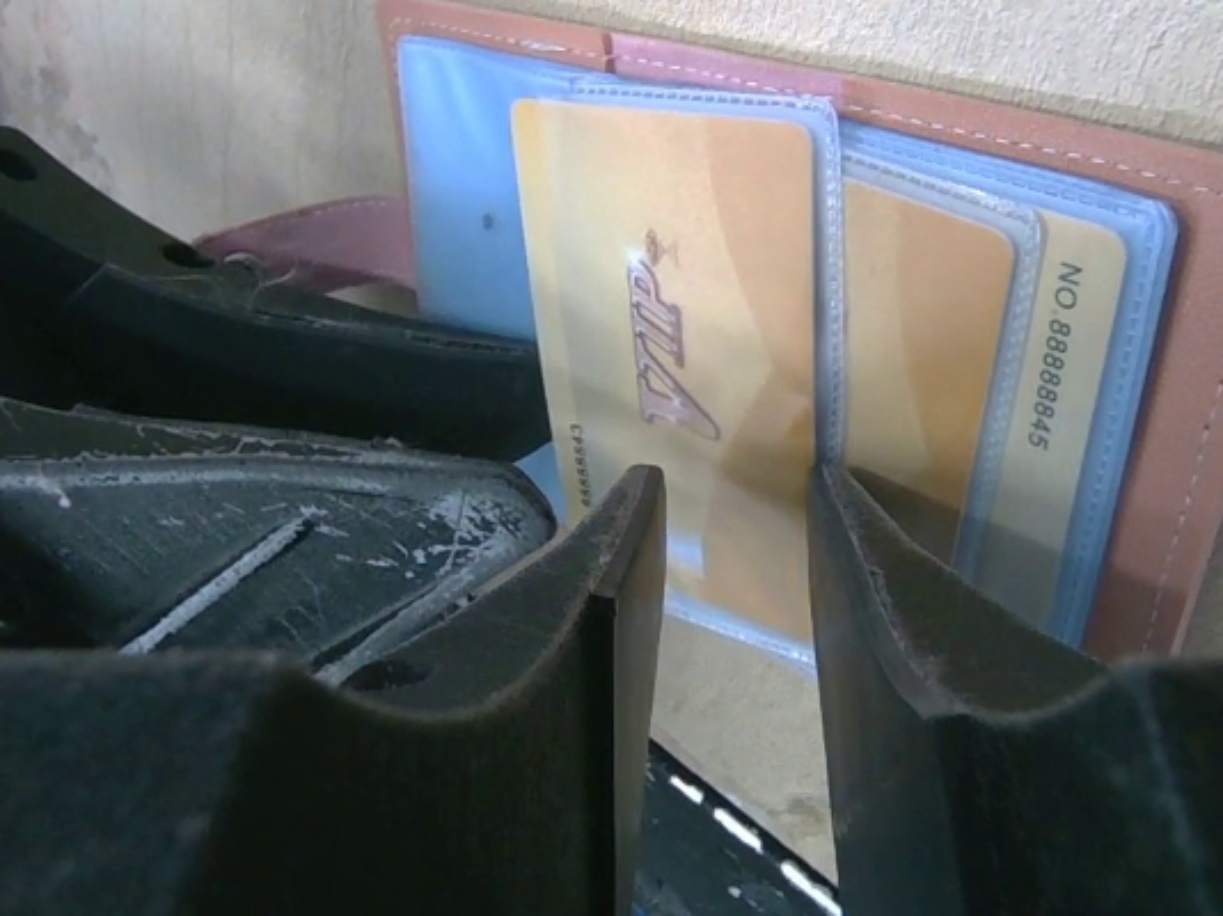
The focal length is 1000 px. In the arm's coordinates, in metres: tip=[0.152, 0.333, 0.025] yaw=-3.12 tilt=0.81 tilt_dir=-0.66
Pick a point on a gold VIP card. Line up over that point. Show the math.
Gold VIP card: pixel (665, 193)
Spot straight below the gripper: (780, 457)
Error right in the image ~ -0.018 m
Error up in the image ~ 0.040 m
Image right, in the arm's axes = (cos(yaw), sin(yaw)) = (cos(-3.12), sin(-3.12)) = (-1.000, -0.022)
Image up, in the arm's axes = (-sin(yaw), cos(yaw)) = (0.022, -1.000)
Move = error right * image right + error up * image up = -0.018 * (-1.000, -0.022) + 0.040 * (0.022, -1.000) = (0.019, -0.040) m
New position = tip + move = (0.152, 0.333) + (0.019, -0.040) = (0.171, 0.293) m
Distance to move = sqrt(0.019**2 + (-0.040)**2) = 0.044 m
Lined up before the move (within 0.02 m)? 0.044 >= 0.02, so no
